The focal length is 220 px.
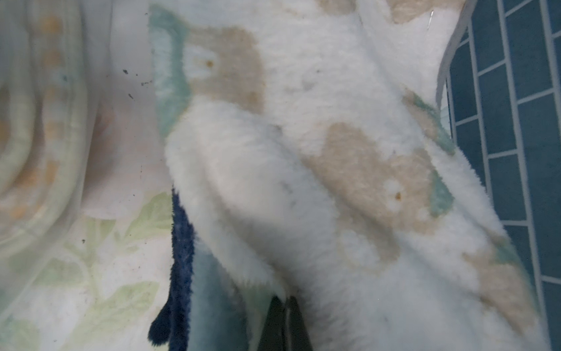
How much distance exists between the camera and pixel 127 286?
16.9cm

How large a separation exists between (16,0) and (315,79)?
228mm

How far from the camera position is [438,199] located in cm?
12.4

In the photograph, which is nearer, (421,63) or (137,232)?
(137,232)

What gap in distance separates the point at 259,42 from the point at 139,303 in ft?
0.630

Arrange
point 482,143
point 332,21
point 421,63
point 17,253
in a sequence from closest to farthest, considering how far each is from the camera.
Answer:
point 332,21, point 17,253, point 421,63, point 482,143

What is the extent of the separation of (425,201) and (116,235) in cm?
21.2

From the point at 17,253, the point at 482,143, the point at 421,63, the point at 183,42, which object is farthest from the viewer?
the point at 482,143

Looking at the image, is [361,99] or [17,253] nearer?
[361,99]

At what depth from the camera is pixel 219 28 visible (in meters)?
0.100

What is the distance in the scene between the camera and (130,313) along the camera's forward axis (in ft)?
0.553

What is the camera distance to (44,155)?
0.477 ft

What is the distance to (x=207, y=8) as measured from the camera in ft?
0.330

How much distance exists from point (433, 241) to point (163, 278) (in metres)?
0.190

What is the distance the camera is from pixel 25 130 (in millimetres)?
142

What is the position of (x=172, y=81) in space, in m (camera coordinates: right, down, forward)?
(-0.045, -0.036, 0.092)

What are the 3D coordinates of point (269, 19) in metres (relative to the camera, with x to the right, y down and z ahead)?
(-0.005, -0.070, 0.107)

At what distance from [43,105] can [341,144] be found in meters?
0.197

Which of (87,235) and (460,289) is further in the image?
(87,235)

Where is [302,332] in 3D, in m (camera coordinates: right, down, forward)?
(0.007, 0.047, 0.072)

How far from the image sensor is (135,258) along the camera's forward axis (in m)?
0.173

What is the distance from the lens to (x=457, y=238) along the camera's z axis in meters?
0.126

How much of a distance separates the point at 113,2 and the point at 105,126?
103 mm
